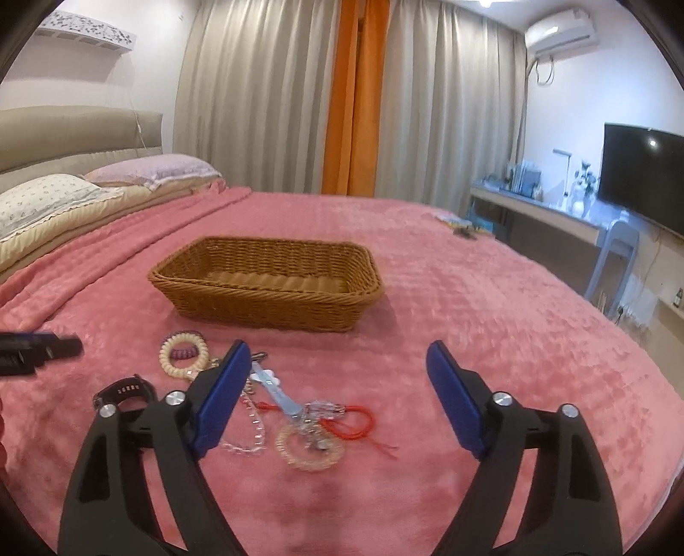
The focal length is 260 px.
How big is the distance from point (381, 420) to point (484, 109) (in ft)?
8.277

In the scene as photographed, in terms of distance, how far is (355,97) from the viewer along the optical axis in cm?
173.6

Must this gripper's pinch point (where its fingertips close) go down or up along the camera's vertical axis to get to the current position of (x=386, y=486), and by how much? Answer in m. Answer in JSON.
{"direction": "down", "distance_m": 0.107}

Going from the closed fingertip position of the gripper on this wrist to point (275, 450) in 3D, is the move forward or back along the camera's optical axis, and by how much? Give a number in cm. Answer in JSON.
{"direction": "forward", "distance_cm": 3.1}

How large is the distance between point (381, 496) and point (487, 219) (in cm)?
252.1

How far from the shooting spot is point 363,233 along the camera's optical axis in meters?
0.734

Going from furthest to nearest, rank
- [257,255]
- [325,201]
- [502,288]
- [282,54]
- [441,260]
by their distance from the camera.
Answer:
[282,54]
[325,201]
[441,260]
[502,288]
[257,255]

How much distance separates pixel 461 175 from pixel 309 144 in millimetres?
1299

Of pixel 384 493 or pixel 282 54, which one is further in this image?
pixel 282 54

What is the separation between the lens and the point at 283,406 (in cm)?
20.0

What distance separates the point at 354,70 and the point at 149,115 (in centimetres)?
156.5

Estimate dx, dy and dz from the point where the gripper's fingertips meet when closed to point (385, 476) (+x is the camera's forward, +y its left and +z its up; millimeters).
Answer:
(16, -30, -104)

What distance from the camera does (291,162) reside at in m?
1.926

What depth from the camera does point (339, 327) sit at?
30.0cm

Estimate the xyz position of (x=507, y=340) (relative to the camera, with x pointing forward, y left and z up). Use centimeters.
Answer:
(30.3, -22.8, -8.5)

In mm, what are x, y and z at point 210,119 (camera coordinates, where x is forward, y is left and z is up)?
(1741, 1108, 1340)

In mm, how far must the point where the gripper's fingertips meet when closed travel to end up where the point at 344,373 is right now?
129

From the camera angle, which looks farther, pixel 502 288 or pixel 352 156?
pixel 352 156

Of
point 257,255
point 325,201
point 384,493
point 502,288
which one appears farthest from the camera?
point 325,201

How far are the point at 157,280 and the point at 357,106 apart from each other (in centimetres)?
206.4

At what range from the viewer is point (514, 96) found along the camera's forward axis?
163.7 cm

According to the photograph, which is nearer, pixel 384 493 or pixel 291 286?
pixel 384 493

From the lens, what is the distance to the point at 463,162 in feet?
6.358

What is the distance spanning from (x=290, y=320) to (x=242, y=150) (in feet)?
6.724

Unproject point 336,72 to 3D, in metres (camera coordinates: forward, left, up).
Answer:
(1.624, 0.036, 1.628)

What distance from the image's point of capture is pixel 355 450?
0.167 meters

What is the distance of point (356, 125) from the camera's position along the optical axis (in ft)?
6.007
